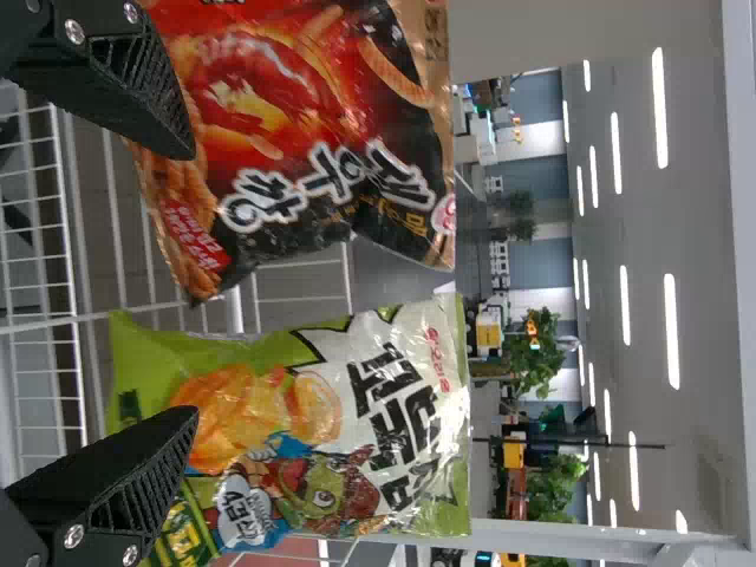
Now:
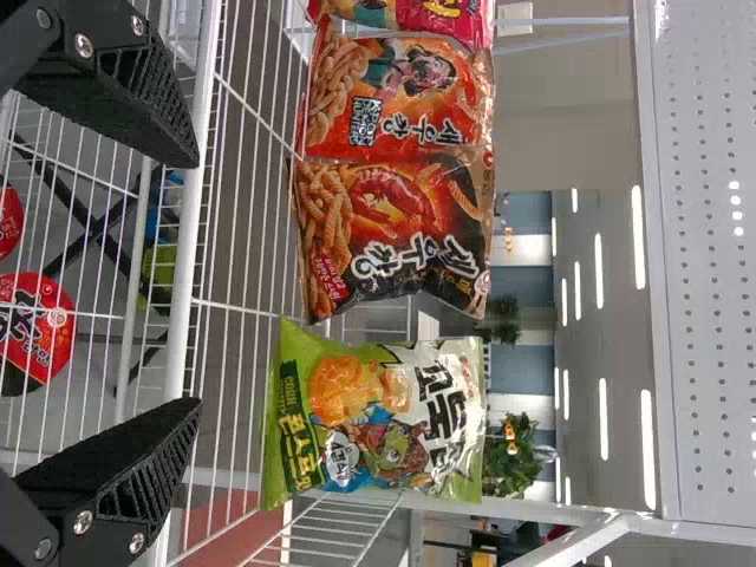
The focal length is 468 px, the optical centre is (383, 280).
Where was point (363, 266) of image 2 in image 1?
[241, 212]
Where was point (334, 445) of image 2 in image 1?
[229, 496]
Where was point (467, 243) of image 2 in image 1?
[408, 152]
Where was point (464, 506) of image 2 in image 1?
[447, 540]
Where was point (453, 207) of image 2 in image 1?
[373, 88]
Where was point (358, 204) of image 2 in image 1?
[208, 107]
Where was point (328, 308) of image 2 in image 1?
[209, 284]
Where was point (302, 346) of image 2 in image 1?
[149, 363]
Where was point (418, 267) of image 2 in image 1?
[338, 200]
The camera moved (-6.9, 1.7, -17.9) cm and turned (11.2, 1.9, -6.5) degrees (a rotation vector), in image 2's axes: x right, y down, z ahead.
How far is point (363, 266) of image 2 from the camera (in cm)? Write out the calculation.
Same point in image 1: (241, 212)
Lens distortion: small
Corrected for the turn = (241, 212) rotated by (-11.2, -1.9, 6.5) degrees = (229, 287)
Shift in x = 229 − 363 = -134 px
Pixels from centre = 229 − 383 = -154 px
Depth = (focal length × move right − pixels from centre × move ahead) / shift = (468 × (-6.9) − (-154) × (-17.9)) / (-134) = (-3229.2 − 2756.6) / (-134) = -5985.8 / (-134) = 44.7 cm
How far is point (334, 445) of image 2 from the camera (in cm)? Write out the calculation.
Same point in image 1: (229, 496)
Lens distortion: small
Corrected for the turn = (229, 496) rotated by (-11.2, -1.9, 6.5) degrees = (160, 600)
Shift in x = 160 − 334 = -174 px
Pixels from centre = 160 − 383 = -223 px
Depth = (focal length × move right − pixels from centre × move ahead) / shift = (468 × (-6.9) − (-223) × (-17.9)) / (-174) = (-3229.2 − 3991.7) / (-174) = -7220.9 / (-174) = 41.5 cm
